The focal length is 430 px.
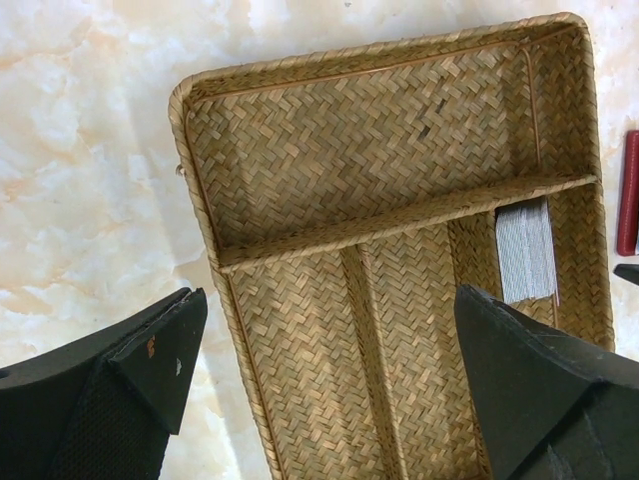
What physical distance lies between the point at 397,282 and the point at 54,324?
0.778 feet

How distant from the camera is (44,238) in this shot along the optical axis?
0.272m

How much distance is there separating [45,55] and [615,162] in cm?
41.8

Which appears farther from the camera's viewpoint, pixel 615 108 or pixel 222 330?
pixel 615 108

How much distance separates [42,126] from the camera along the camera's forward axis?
0.856 feet

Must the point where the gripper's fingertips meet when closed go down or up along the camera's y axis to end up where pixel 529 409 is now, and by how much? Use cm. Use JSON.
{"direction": "down", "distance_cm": 1.7}

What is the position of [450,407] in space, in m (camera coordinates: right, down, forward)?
(0.109, 0.139, 0.355)

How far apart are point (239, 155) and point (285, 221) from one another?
54mm

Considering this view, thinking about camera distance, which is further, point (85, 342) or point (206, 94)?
point (206, 94)

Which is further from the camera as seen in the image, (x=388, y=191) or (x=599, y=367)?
(x=388, y=191)

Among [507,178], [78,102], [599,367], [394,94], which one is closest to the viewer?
[599,367]

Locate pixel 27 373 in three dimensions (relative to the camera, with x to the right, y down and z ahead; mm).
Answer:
(-52, 24, 77)

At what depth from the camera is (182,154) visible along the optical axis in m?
0.225

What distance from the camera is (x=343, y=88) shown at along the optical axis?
29.1 centimetres

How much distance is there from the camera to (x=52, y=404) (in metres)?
0.069

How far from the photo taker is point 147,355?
10.3 centimetres

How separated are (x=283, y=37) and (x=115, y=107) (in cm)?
11.4

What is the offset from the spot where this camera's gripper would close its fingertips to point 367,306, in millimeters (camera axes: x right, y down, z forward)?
(29, 24, 132)

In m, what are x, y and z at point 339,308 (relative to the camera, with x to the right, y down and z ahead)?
(0.015, 0.051, 0.319)

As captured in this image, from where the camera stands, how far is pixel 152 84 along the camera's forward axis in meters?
0.269

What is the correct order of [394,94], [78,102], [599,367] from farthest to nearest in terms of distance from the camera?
[394,94]
[78,102]
[599,367]

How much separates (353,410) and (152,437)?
0.832ft

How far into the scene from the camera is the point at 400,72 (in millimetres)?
296

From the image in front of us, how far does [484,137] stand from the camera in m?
0.318

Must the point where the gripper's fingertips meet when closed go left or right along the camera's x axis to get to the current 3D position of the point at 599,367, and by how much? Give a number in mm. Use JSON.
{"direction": "right", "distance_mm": 49}

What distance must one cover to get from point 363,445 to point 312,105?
263 millimetres

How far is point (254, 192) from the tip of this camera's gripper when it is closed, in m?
0.158
